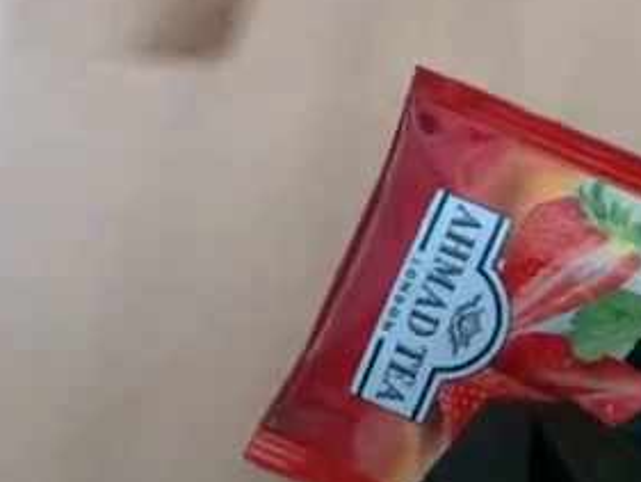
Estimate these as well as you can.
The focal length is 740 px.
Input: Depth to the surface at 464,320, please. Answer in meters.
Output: Around 0.099 m
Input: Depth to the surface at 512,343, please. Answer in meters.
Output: Around 0.097 m
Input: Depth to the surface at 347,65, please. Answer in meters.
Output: Around 0.114 m
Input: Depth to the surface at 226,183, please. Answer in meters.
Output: Around 0.114 m
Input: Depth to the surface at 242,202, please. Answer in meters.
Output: Around 0.113 m
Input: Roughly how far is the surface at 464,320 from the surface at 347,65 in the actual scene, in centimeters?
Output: Around 4.3 cm
